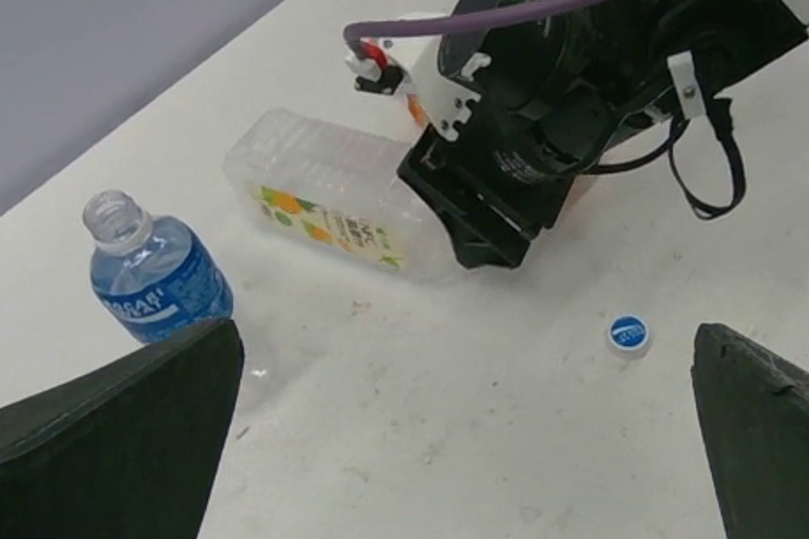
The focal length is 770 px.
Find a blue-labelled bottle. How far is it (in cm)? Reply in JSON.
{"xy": [159, 283], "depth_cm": 43.2}
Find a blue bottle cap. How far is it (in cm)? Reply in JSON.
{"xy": [627, 327], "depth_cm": 54.5}
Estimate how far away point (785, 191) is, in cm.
61.4
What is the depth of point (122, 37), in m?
0.721
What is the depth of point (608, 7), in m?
0.361
